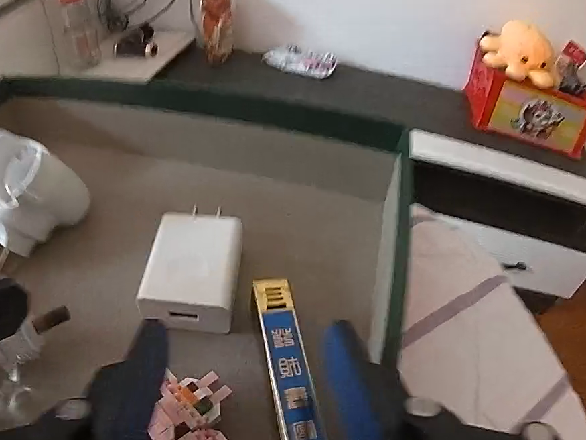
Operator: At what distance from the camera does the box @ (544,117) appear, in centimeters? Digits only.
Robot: 77.4
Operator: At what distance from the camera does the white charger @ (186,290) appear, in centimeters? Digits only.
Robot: 16.8
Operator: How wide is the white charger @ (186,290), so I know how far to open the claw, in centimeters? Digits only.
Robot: 4.0
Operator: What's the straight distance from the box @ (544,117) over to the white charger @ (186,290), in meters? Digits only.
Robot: 1.000
